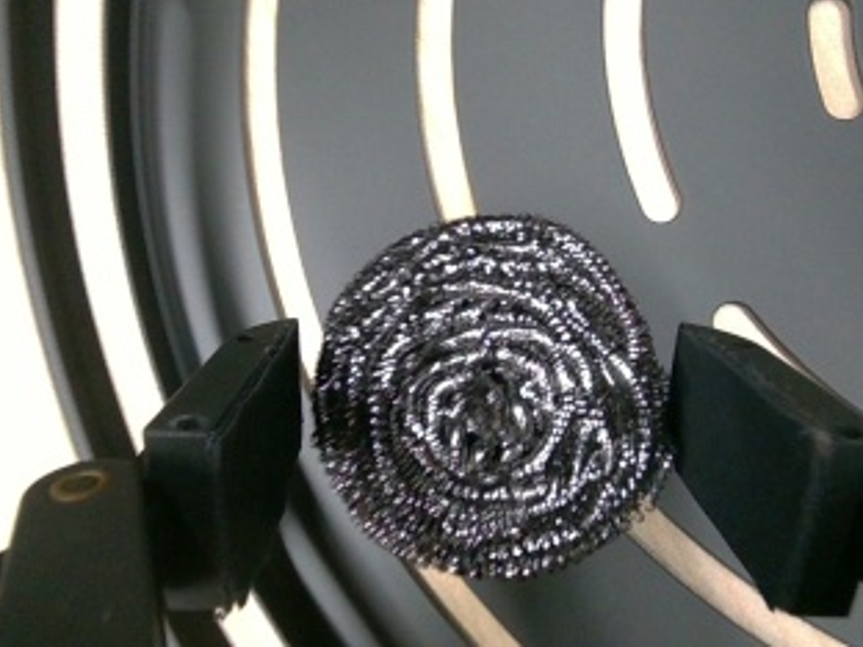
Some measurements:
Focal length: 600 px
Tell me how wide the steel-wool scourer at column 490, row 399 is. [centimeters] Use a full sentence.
For the steel-wool scourer at column 490, row 399, the width is 4.7 cm.
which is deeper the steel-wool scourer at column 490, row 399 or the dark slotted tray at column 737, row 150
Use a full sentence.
As for the steel-wool scourer at column 490, row 399 and the dark slotted tray at column 737, row 150, the farther away is the dark slotted tray.
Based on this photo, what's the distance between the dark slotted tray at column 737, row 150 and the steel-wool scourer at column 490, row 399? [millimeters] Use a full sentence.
A straight line from the dark slotted tray at column 737, row 150 to the steel-wool scourer at column 490, row 399 would be 82 mm long.
